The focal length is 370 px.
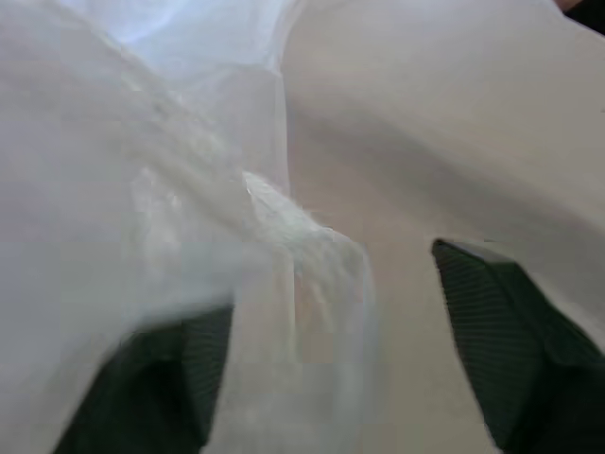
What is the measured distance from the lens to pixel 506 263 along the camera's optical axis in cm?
7.4

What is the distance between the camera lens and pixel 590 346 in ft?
0.194

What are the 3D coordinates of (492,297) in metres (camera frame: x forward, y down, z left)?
(0.070, 0.013, -0.036)

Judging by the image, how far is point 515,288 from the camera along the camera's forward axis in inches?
2.66

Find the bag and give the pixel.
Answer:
(303, 255)

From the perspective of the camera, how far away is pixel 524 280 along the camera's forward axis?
70 mm

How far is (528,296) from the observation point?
0.066 m

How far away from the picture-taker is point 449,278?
0.091 metres

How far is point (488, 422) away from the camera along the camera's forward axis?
0.073 meters

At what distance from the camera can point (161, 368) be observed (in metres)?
0.060
